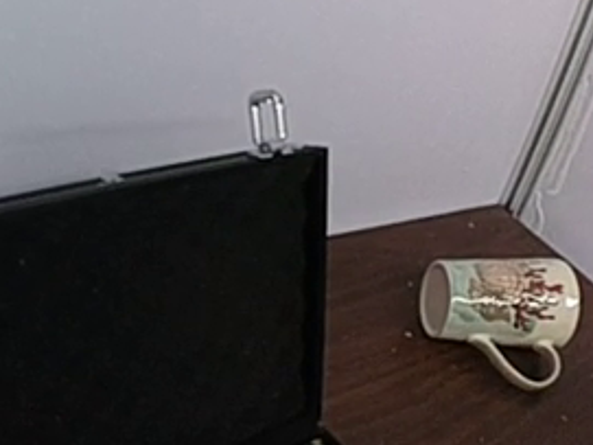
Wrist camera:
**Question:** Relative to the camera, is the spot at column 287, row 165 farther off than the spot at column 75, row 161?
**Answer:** no

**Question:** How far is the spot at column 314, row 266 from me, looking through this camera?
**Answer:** 50.2 cm

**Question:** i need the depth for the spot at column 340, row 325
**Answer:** 69.2 cm

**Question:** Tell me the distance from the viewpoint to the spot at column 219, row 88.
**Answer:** 63.4 cm

